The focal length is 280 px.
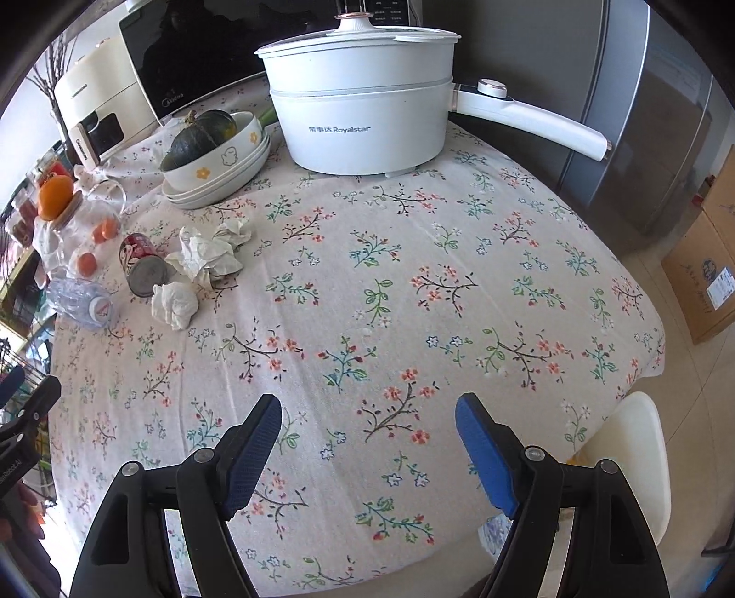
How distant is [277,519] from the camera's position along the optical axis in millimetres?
156

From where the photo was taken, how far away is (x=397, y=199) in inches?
11.23

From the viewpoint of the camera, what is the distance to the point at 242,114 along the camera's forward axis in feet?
0.954

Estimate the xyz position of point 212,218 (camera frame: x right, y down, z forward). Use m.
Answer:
(-0.199, -0.133, 0.300)

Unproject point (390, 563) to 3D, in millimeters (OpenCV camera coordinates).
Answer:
(14, 159, 138)

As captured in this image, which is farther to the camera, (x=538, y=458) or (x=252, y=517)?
(x=252, y=517)

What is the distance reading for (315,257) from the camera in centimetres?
25.5

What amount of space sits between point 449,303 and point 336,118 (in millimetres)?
210

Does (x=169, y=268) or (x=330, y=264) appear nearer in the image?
(x=330, y=264)

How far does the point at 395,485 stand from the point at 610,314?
0.815 feet

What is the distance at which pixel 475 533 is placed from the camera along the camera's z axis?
0.465 ft

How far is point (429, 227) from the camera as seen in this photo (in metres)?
0.262

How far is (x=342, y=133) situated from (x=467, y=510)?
34.3 centimetres

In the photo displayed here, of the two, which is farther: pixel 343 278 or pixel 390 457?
pixel 343 278

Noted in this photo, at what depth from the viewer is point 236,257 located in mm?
264

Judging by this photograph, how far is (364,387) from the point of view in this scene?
19.7 cm

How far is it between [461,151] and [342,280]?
0.898 ft

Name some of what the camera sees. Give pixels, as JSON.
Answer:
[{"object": "white bin", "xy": [634, 460]}]
